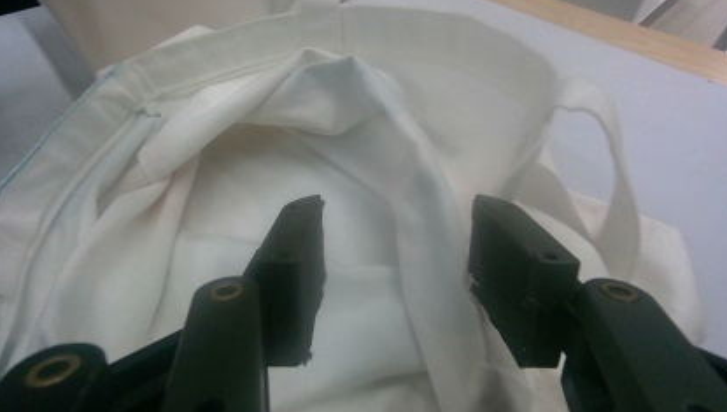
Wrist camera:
- Okay, the bag located at (256, 170) versus the surface at (659, 265): which one's closer to the camera?
- The surface at (659, 265).
- From where this photo was taken, how far away is the surface at (352, 160)?
- 24.3 cm.
- How long would a straight line from the surface at (239, 333) to the surface at (356, 309) be?
- 12.6 cm.
- Between the surface at (56, 28) and the bag located at (256, 170), how far is it?
- 34.5 cm.
- Does the surface at (216, 312) or the surface at (356, 309) sit farther from the camera?
- The surface at (356, 309).
